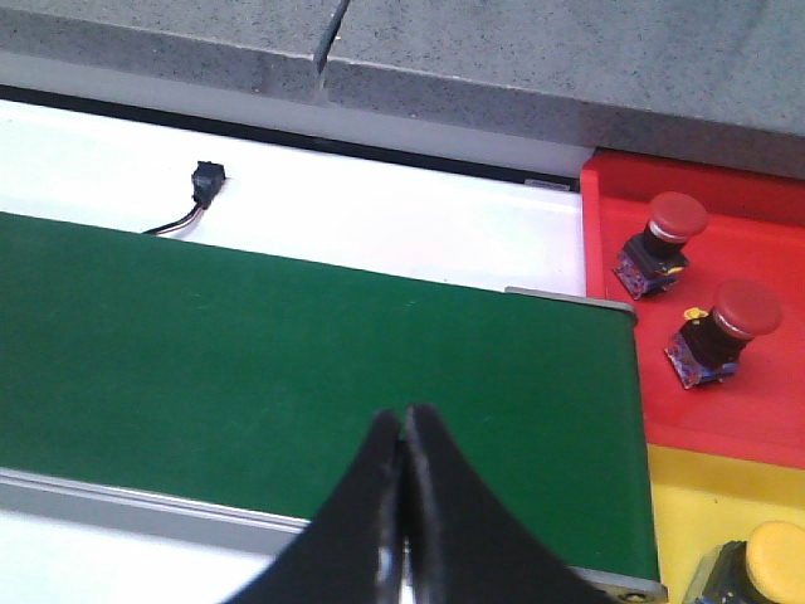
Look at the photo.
1. Is the red button at <747, 305> located on the left relative to the gripper in this image?
nope
2. Vertically, in the gripper's view, how far is the yellow button at <775, 546> from the jaws' center line?
down 136 mm
3. Say whether the arm needs to shift left or right to align with the red tray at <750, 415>.
right
4. how far do the fingers have to go forward to get to the yellow button at <775, 546>
124 mm
5. sideways move needed to align with the yellow button at <775, 546>?
right 165 mm
